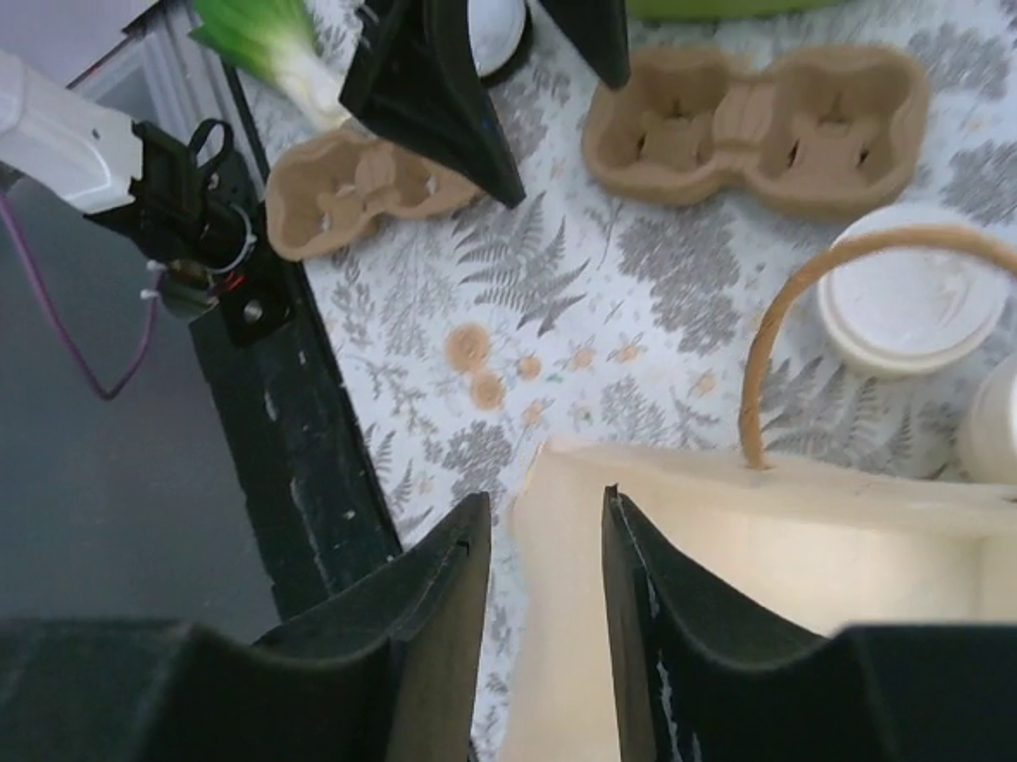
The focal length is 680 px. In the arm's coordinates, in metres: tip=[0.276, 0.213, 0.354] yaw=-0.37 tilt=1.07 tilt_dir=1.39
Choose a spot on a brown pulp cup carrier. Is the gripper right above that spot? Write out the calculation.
Brown pulp cup carrier: at (817, 130)
Spot straight below the gripper: (707, 526)
Error right in the image ≈ 0.086 m
Error up in the image ≈ 0.265 m
Image right, in the arm's axes = (cos(yaw), sin(yaw)) = (cos(-0.37), sin(-0.37)) = (0.932, -0.362)
Image up, in the arm's axes = (-sin(yaw), cos(yaw)) = (0.362, 0.932)
Move = error right * image right + error up * image up = 0.086 * (0.932, -0.362) + 0.265 * (0.362, 0.932) = (0.176, 0.216) m
Target = tip + move = (0.276, 0.213) + (0.176, 0.216) = (0.452, 0.429) m
Distance to move = sqrt(0.176^2 + 0.216^2) = 0.279 m
Lined up (within 0.02 m)? 0.279 >= 0.02, so no
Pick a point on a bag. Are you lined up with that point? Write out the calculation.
Bag: at (833, 547)
Spot straight below the gripper: (707, 526)
Error right in the image ≈ 0.079 m
Error up in the image ≈ -0.013 m
Image right, in the arm's axes = (cos(yaw), sin(yaw)) = (cos(-0.37), sin(-0.37)) = (0.932, -0.362)
Image up, in the arm's axes = (-sin(yaw), cos(yaw)) = (0.362, 0.932)
Move = error right * image right + error up * image up = 0.079 * (0.932, -0.362) + (-0.013) * (0.362, 0.932) = (0.069, -0.041) m
Target = tip + move = (0.276, 0.213) + (0.069, -0.041) = (0.345, 0.172) m
Distance to move = sqrt(0.069^2 + (-0.041)^2) = 0.080 m
Lined up (within 0.02 m)? 0.080 >= 0.02, so no
